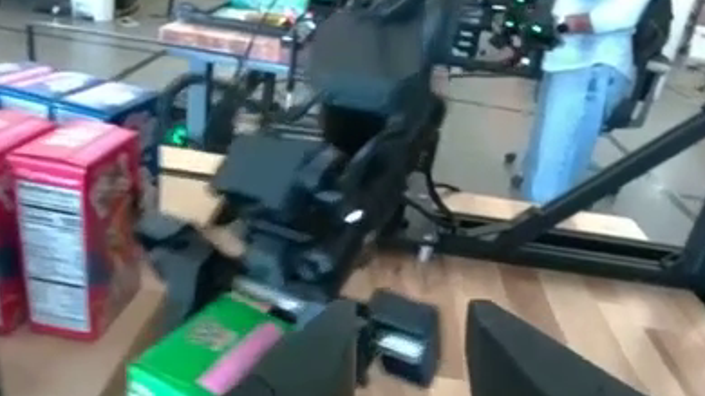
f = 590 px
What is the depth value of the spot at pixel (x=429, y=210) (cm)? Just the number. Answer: 63.6
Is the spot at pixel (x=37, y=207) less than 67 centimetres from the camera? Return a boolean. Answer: true
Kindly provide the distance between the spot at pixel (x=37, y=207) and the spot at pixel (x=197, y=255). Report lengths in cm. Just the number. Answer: 10.3
